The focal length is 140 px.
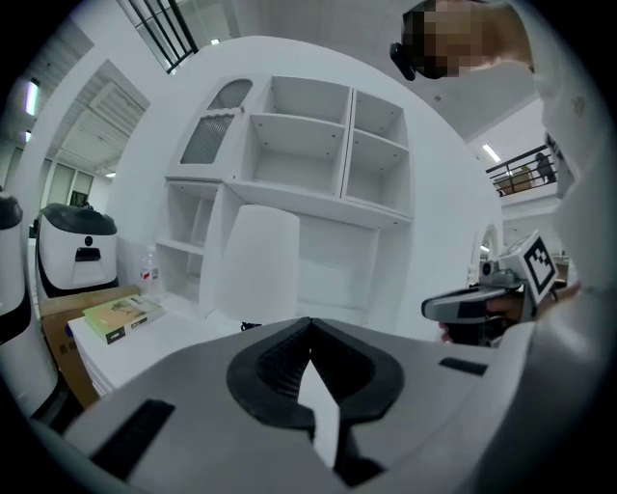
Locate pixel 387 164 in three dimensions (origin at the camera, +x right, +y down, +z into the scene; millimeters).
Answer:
(393, -412, 618)

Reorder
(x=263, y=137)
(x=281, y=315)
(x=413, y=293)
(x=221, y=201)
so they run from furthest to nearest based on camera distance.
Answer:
(x=413, y=293) → (x=263, y=137) → (x=221, y=201) → (x=281, y=315)

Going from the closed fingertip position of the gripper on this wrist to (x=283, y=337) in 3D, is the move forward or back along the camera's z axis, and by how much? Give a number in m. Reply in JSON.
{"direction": "back", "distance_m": 0.035}

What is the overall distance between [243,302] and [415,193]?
2.148 feet

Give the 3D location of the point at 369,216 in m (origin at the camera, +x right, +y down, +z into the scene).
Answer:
(0.242, -0.120, 0.542)

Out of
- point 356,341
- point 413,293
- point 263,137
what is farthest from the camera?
point 413,293

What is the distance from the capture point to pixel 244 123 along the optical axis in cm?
44.1

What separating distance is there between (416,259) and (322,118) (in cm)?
98.4

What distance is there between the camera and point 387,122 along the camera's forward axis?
24.27 inches

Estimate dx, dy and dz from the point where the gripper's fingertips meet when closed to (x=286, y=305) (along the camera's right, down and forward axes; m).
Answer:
(-0.042, 0.040, 0.112)

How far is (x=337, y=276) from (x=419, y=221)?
555mm

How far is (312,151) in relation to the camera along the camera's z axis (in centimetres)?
66.4

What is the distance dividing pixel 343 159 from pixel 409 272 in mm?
474

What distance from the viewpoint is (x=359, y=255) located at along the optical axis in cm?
71.8

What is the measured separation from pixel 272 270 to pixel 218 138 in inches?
23.59

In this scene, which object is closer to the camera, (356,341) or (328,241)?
(356,341)

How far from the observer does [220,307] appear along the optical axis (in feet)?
0.635

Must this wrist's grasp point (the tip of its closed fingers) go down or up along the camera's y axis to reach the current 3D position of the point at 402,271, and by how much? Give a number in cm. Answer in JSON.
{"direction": "down", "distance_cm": 4.0}

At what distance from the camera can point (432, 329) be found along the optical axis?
26.59 inches

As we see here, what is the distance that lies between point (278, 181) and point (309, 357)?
2.449 feet

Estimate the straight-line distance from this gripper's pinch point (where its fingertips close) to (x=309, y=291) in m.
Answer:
0.615

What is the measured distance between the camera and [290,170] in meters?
0.701

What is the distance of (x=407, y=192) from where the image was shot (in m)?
0.500

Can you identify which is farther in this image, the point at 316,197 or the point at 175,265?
the point at 175,265

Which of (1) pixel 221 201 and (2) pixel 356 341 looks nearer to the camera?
(2) pixel 356 341

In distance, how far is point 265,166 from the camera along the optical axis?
693 millimetres

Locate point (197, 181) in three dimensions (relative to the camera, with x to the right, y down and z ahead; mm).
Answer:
(-415, -244, 439)
